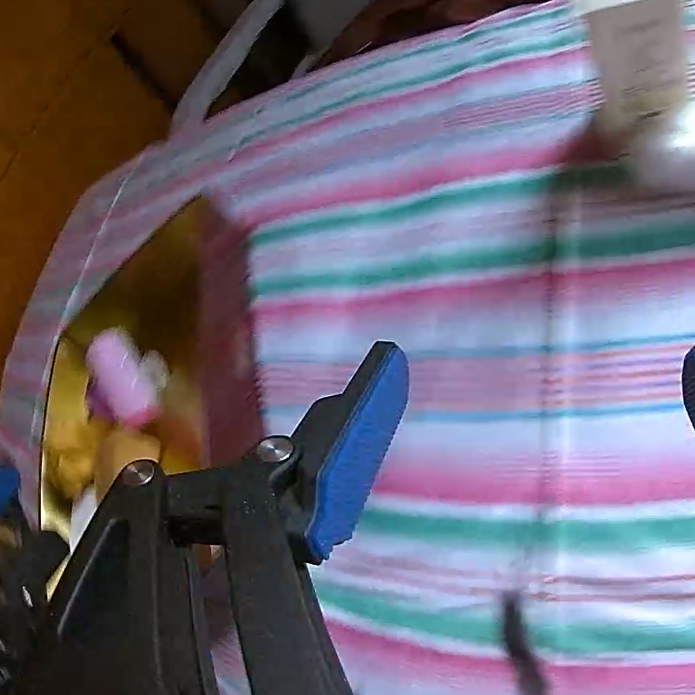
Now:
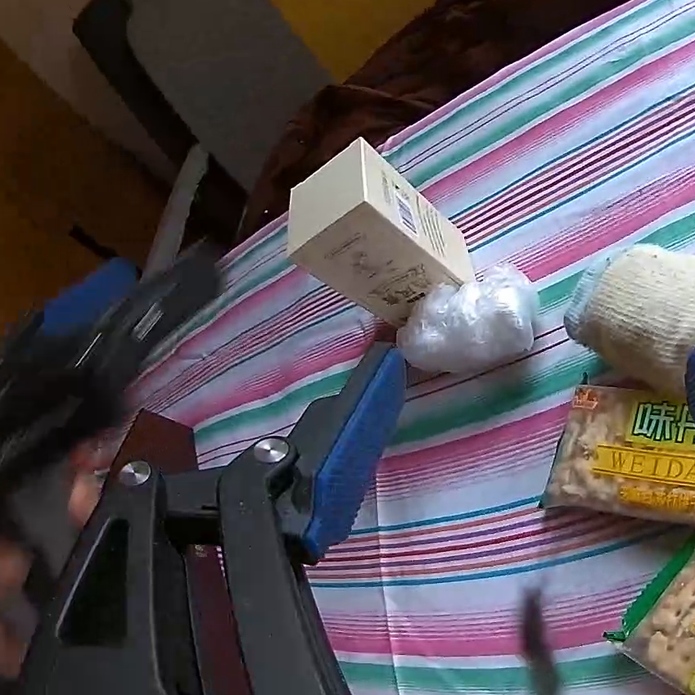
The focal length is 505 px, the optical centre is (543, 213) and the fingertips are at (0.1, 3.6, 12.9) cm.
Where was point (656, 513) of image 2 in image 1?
out of view
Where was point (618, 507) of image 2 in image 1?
out of view
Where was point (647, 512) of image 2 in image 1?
out of view
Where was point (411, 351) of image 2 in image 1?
[645, 163]
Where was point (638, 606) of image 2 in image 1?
out of view
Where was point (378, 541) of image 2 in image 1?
[563, 361]
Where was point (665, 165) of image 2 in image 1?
out of view
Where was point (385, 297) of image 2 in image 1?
[626, 103]
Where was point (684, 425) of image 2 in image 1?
out of view
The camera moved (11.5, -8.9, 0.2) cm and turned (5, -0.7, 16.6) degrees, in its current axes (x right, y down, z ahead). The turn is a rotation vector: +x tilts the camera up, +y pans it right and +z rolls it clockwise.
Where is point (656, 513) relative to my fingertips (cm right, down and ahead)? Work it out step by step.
Same point in image 1: out of view, so can't triangulate
Depth ≈ 15.8 cm
Right of the camera ≈ 4.1 cm
Down from the camera ≈ 11.0 cm
Offset = (right, down, depth) - fingertips = (4.1, 11.0, 15.8) - (0.1, 3.6, 12.9) = (4.0, 7.4, 2.9) cm
Would the fingertips close on that exact spot? no
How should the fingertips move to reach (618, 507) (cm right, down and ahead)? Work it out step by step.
Same point in image 1: out of view, so can't triangulate
Depth ≈ 16.6 cm
Right of the camera ≈ 2.9 cm
Down from the camera ≈ 11.2 cm
Offset = (right, down, depth) - fingertips = (2.9, 11.2, 16.6) - (0.1, 3.6, 12.9) = (2.8, 7.6, 3.7) cm
Would the fingertips close on that exact spot? no
